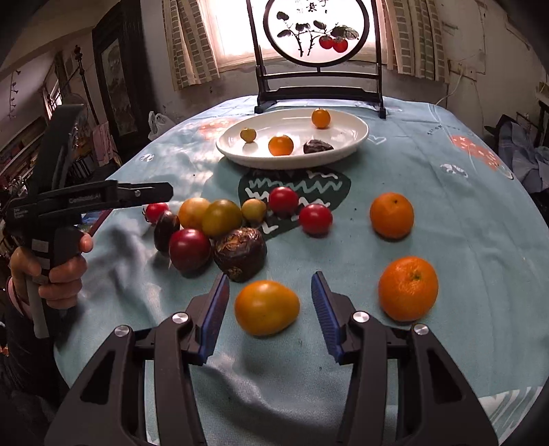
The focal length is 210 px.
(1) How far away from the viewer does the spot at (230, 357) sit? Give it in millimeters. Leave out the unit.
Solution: 121
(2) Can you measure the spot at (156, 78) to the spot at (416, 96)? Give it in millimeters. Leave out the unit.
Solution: 1773
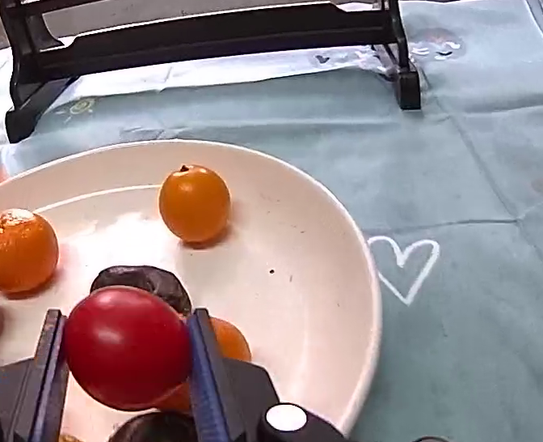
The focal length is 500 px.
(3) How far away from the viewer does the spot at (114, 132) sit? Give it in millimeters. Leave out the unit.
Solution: 363
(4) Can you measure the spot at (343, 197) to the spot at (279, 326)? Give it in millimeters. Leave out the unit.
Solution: 107
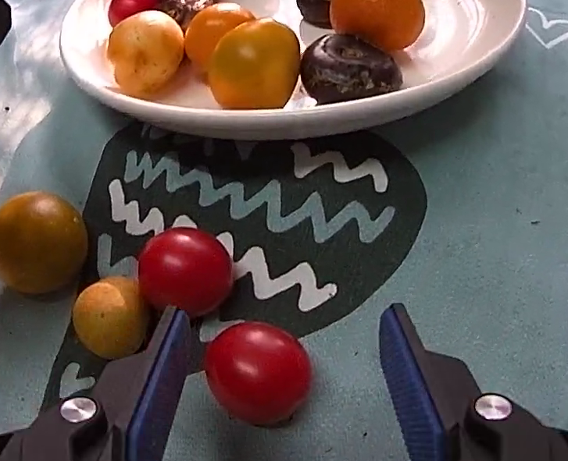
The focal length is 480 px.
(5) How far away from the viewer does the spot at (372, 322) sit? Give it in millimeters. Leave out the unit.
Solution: 152
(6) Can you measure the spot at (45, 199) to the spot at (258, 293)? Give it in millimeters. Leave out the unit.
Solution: 86
